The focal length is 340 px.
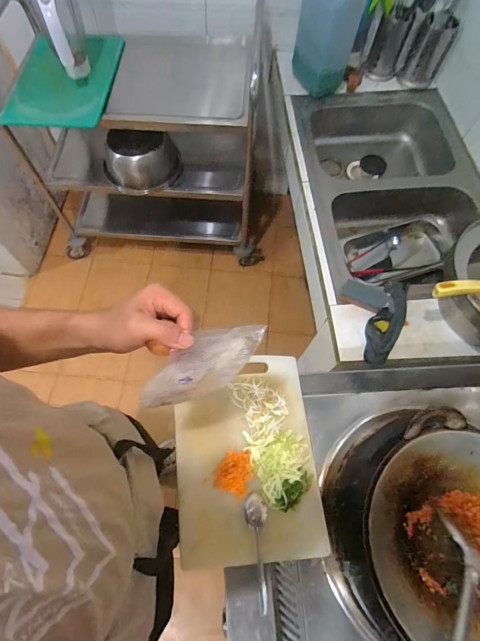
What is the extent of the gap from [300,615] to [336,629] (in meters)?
0.070

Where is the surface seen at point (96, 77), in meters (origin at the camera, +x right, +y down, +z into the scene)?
(-0.420, -0.707, 0.973)

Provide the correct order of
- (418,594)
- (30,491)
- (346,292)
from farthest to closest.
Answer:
(346,292) → (418,594) → (30,491)

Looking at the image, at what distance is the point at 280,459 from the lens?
1.889 feet

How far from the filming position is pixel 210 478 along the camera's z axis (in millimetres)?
585

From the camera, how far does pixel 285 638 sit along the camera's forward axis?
54.8cm

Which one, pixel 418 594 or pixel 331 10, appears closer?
pixel 418 594

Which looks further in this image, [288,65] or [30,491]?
[288,65]

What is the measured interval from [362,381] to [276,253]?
105.1 centimetres

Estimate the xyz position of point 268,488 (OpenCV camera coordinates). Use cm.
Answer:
(4.8, 28.3, 58.1)

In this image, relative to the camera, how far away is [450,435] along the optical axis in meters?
0.590

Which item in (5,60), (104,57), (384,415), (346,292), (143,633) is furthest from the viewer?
(5,60)

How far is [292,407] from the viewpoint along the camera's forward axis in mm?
641

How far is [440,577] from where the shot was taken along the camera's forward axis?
1.831 feet

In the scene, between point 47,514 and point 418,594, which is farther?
point 418,594

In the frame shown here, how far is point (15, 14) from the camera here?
0.969 m

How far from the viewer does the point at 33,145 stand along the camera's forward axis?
145.3cm

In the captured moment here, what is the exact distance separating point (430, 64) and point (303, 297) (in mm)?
898

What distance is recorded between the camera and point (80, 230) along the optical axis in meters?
1.433

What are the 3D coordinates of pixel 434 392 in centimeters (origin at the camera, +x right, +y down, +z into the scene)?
(38.6, 14.4, 70.4)

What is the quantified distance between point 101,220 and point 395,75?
3.902 ft

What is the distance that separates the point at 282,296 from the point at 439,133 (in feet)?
2.670

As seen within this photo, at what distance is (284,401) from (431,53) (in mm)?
1126
